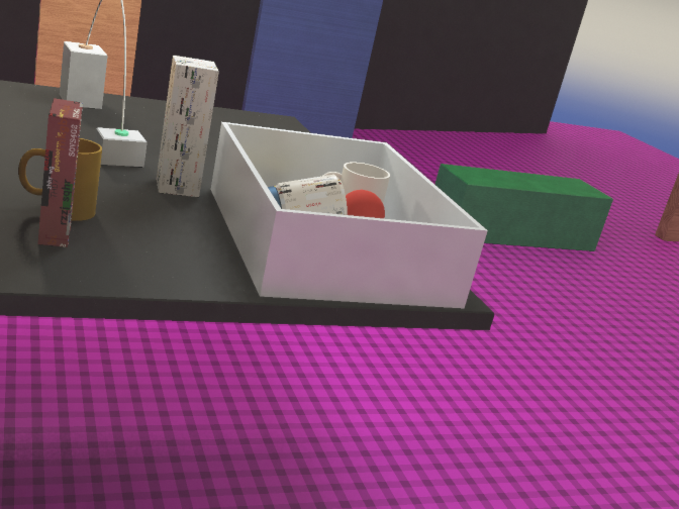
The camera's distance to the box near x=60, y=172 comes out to 1.04 meters.
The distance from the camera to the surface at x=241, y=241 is 1.19 meters.
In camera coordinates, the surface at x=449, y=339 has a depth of 2.66 meters.
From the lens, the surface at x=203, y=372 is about 2.17 meters away.
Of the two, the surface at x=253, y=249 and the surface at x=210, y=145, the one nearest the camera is the surface at x=253, y=249.
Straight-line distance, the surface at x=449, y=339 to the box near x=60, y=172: 1.81 meters.
